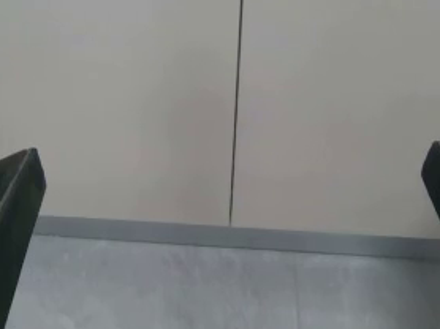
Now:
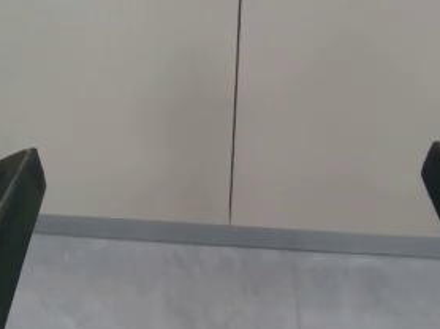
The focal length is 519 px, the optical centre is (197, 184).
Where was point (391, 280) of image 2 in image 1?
[392, 282]
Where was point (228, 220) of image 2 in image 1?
[229, 222]
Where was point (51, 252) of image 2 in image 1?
[50, 253]
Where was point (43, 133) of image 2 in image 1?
[42, 134]
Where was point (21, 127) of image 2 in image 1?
[20, 128]
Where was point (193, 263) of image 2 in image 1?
[194, 264]
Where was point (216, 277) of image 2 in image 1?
[216, 279]
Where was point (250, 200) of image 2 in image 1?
[251, 201]
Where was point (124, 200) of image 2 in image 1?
[124, 201]
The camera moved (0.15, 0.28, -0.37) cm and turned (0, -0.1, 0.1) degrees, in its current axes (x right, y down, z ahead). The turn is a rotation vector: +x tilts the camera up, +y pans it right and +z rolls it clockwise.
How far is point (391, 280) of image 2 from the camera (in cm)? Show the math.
Same point in image 1: (392, 282)
Lens distortion: small
Corrected for the turn = (392, 282) rotated by (0, 0.1, -0.1) degrees = (393, 282)
Parallax in x = 393 − 391 = 2 px, too small to triangulate
Depth by eye ≈ 94.8 cm
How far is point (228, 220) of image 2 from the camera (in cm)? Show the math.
Same point in image 1: (229, 222)
Lens distortion: small
Corrected for the turn = (229, 222) rotated by (0, 0.1, -0.1) degrees = (230, 222)
Parallax in x = 230 − 228 = 2 px, too small to triangulate
Depth by eye ≈ 89.3 cm
